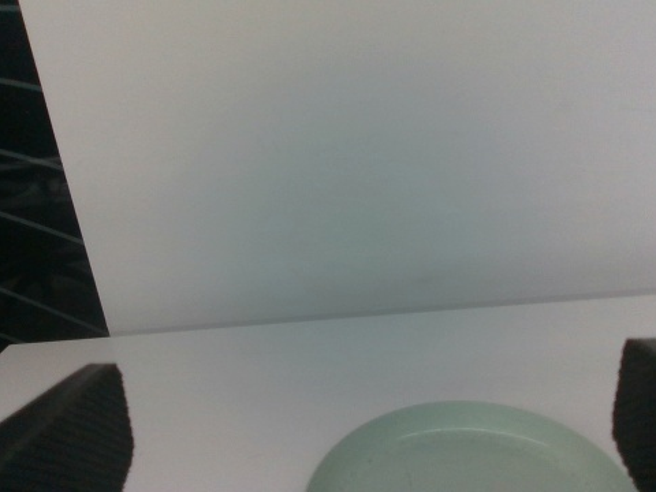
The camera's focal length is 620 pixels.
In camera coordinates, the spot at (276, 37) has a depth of 21.5 inches.
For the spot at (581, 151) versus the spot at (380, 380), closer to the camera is the spot at (380, 380).
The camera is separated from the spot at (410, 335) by 22.0 inches.
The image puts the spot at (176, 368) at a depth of 21.6 inches.
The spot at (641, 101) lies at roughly 21.9 inches from the camera.
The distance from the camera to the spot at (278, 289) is 25.1 inches.
